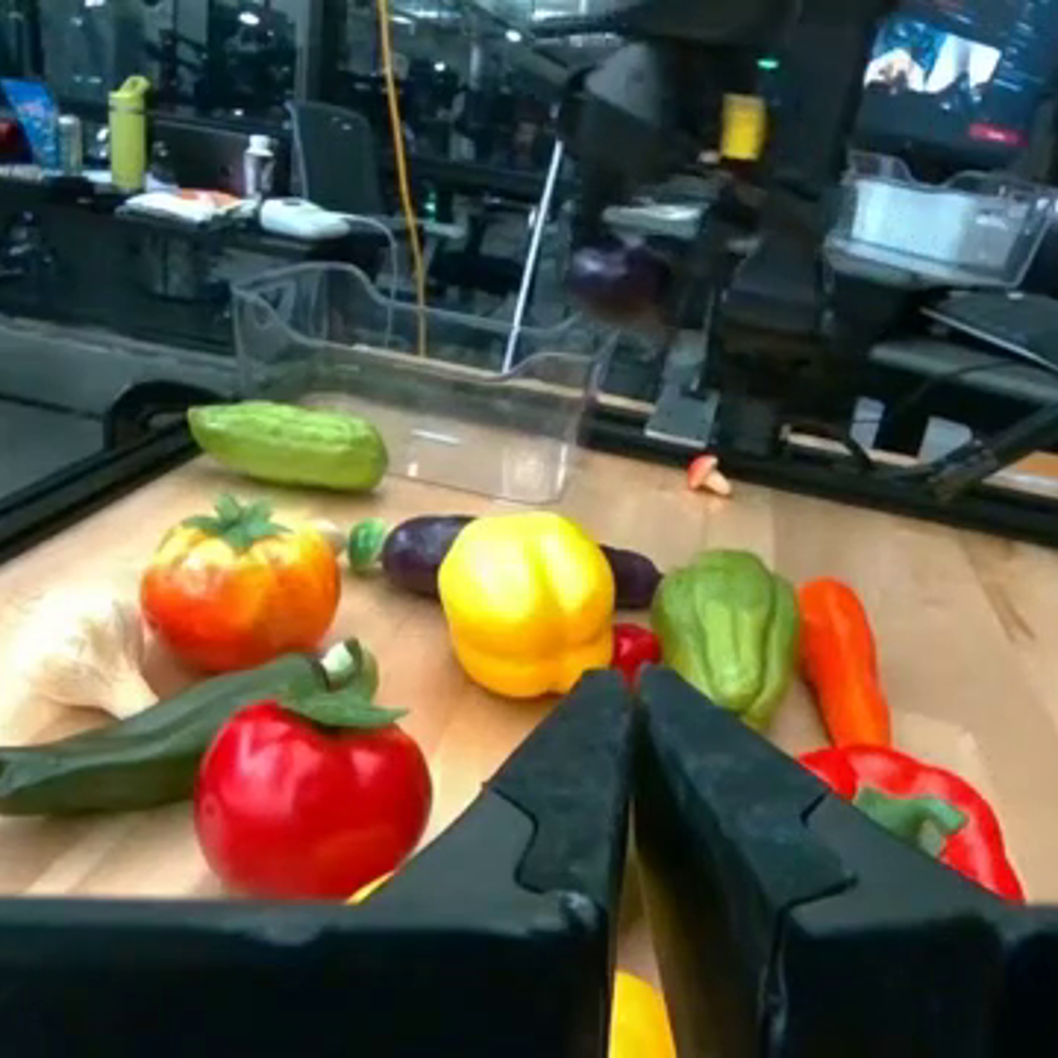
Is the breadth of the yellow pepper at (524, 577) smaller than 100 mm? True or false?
true
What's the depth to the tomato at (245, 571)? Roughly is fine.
388 mm, roughly.
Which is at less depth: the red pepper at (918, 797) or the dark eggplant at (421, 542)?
The red pepper is closer to the camera.
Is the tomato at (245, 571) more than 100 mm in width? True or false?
false
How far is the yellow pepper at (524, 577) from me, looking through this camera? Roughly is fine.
About 407 mm.
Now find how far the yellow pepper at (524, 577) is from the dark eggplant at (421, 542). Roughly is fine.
Roughly 99 mm in a straight line.
